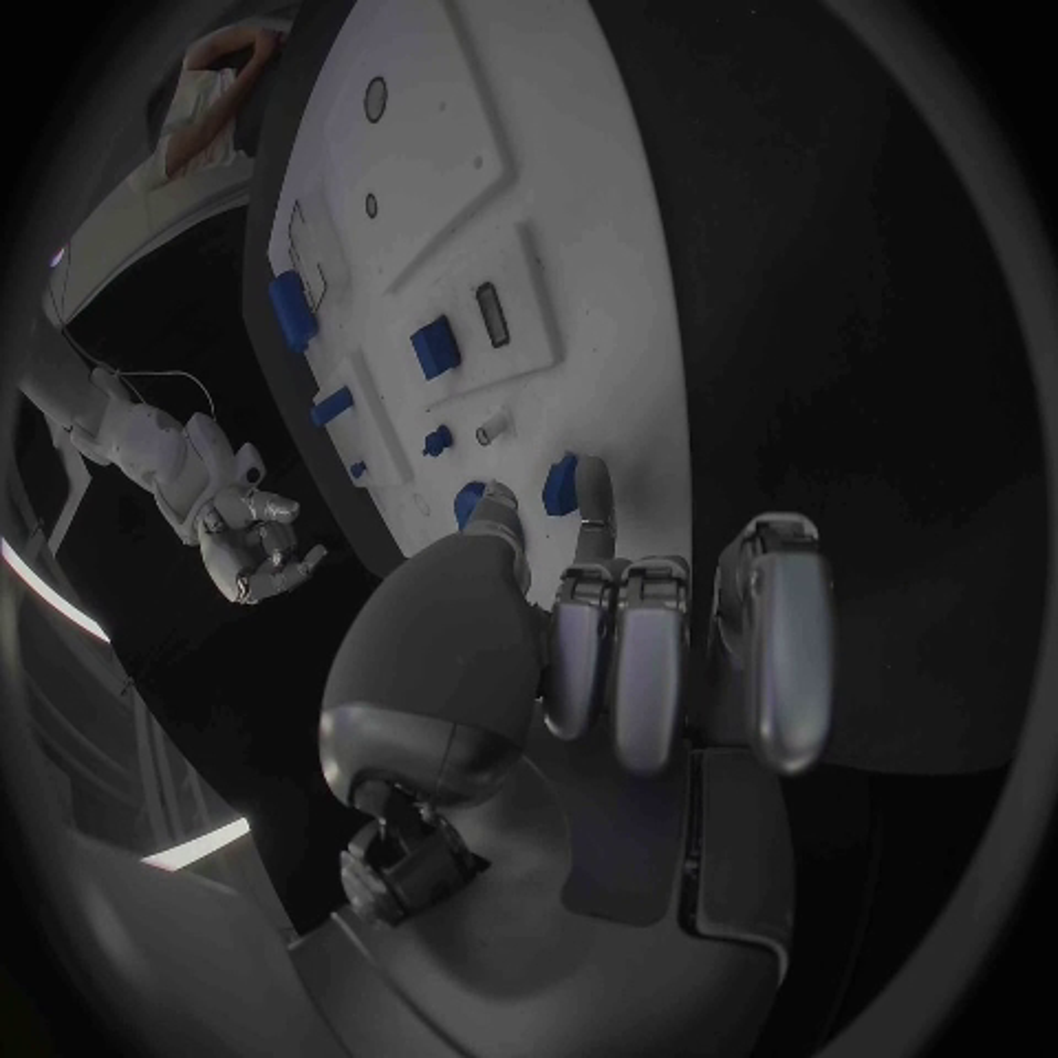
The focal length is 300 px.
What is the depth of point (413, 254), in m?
0.124
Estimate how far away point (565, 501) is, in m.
0.146
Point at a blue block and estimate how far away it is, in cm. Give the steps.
Location: (435, 347)
Opposite edges: (425, 326), (447, 370)
Size in pixels = sqrt((447 - 425)**2 + (370 - 326)**2) = 49 px
True size ~ 2.1 cm
Distance from the camera = focal length * true size / size in pixels = 300 * 2.1 / 49 = 12.9 cm
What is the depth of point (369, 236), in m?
0.130
